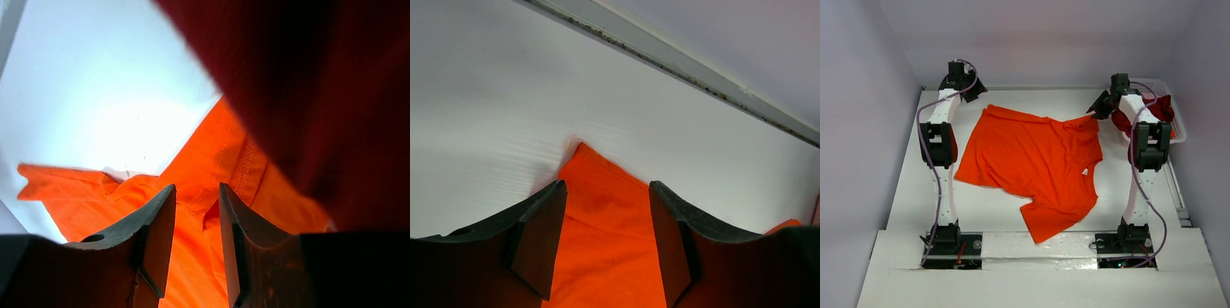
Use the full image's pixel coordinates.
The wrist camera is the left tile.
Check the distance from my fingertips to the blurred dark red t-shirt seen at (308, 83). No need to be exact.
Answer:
approx. 9 centimeters
